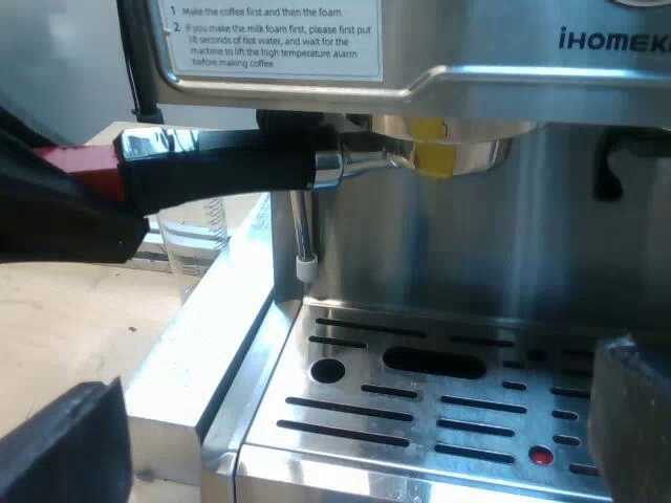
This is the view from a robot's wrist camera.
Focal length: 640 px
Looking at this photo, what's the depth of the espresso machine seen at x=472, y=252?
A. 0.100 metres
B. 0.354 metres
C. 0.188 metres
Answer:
B
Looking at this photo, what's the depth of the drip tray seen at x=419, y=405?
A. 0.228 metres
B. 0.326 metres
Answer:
B
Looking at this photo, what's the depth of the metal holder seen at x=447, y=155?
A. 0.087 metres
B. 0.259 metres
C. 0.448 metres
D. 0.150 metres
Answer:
B
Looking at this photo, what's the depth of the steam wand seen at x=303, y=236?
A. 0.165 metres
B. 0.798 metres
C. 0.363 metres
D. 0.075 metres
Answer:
C
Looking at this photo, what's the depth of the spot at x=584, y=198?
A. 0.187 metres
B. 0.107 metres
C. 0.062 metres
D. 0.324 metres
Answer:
D
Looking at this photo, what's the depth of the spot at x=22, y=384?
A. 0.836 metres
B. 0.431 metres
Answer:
B
